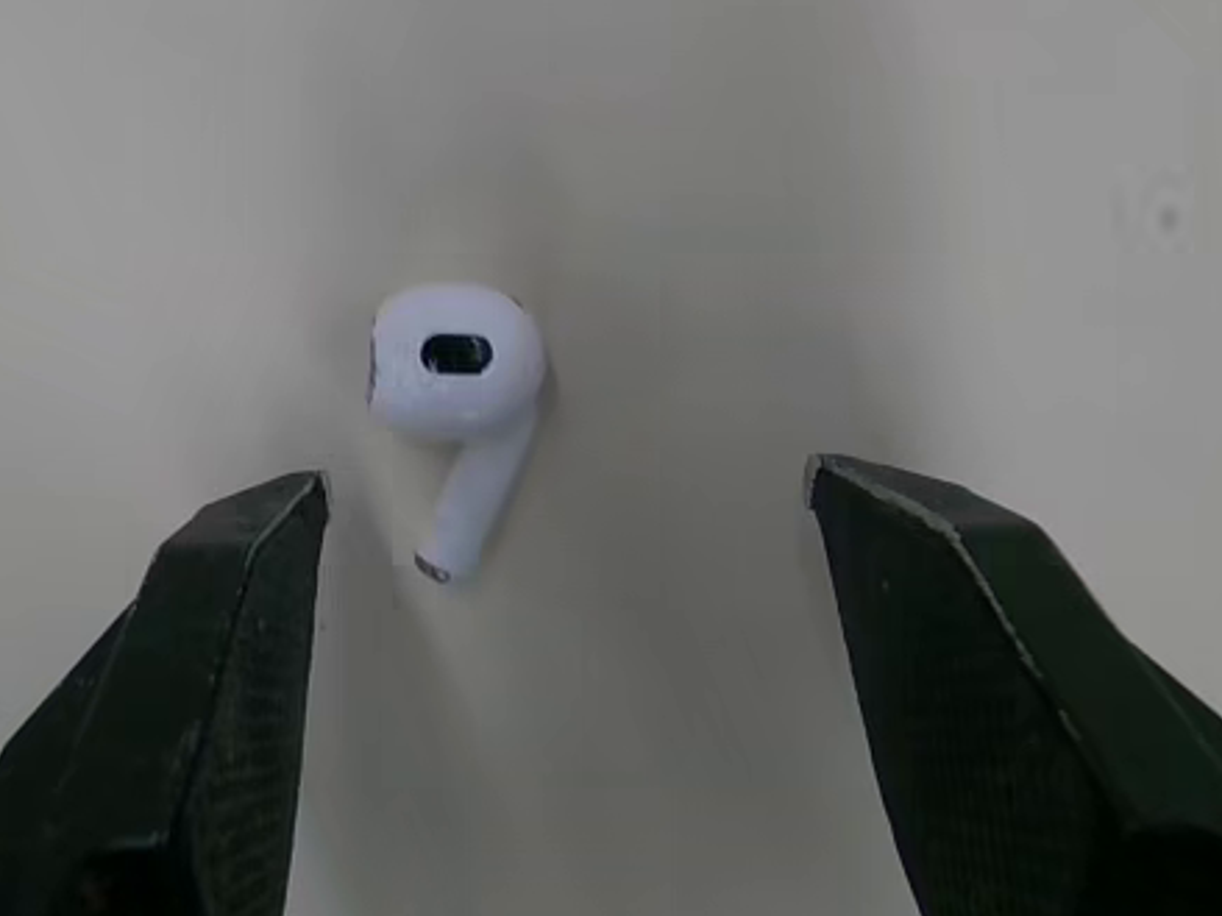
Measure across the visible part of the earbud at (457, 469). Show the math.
Actual size ~ 3.1 cm
Opposite edges: (457, 285), (457, 580)
Size in the image = 580 - 285 = 295 px
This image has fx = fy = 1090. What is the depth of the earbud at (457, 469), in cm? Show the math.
Distance from the camera = focal length * actual size / size in the image = 1090 * 3.1 / 295 = 11.5 cm
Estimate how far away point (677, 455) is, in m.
0.112
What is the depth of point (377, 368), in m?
0.106
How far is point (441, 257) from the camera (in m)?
0.107
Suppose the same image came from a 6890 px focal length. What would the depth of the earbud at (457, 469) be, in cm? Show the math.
Distance from the camera = focal length * actual size / size in the image = 6890 * 3.1 / 295 = 72.4 cm
